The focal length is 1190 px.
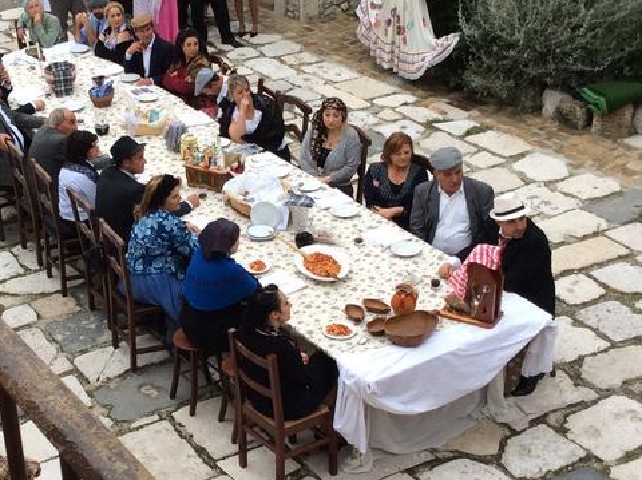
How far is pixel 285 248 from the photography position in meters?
7.13

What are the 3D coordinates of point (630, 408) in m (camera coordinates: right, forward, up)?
(1.75, 7.07, -0.96)

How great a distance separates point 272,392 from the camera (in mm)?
6012

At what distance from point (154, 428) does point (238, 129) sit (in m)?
2.54

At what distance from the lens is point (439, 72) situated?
38.8ft

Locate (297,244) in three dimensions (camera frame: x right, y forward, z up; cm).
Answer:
(-14, 709, -2)

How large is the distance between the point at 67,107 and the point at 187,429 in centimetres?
330

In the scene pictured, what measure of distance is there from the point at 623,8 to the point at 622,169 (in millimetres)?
1642

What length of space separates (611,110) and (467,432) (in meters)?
4.79

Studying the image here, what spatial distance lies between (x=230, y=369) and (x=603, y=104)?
5.43 meters

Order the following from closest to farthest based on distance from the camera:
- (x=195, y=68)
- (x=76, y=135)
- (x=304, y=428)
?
(x=304, y=428) → (x=76, y=135) → (x=195, y=68)

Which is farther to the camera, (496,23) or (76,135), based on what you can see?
(496,23)

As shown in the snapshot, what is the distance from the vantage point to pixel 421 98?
1150 cm

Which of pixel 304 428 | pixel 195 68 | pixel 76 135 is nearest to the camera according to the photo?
pixel 304 428

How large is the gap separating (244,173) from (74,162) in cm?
113

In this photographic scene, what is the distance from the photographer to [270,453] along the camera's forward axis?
660 centimetres

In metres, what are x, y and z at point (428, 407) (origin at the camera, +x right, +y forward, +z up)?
(0.55, 6.28, -0.86)

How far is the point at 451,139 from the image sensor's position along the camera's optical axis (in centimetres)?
1064

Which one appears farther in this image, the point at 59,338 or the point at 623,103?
the point at 623,103

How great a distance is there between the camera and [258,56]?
1246 centimetres

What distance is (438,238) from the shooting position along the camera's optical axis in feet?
24.5

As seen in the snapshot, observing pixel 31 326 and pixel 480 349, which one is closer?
pixel 480 349

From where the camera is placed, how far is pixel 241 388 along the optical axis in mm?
6279
